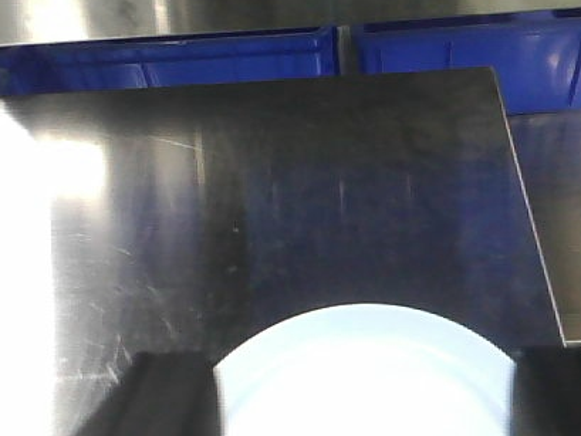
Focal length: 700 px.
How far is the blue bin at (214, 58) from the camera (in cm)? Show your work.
Actual size ≈ 39.9 cm
Edges: (53, 69), (334, 51)
Size in pixels = √((334 - 53)² + (69 - 51)²) = 282 px
Depth = focal length · actual size / size in pixels = 700 · 39.9 / 282 = 99.0 cm
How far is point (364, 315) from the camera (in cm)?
36.3
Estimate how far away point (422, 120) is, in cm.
49.1
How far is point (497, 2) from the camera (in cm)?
48.6
